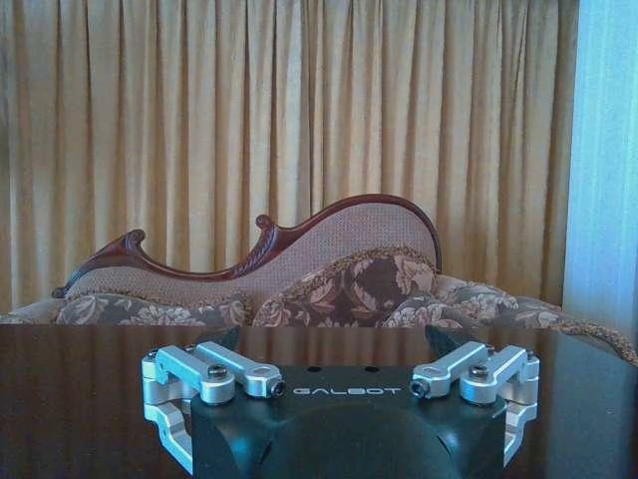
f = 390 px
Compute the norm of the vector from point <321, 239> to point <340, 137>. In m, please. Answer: approx. 0.842 m
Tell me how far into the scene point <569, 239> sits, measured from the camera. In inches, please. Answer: approx. 76.9 in
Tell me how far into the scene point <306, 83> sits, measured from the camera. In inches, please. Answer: approx. 86.9 in
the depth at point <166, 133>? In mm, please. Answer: approx. 2187 mm
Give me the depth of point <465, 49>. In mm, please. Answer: approx. 2298 mm
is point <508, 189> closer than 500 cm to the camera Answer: yes
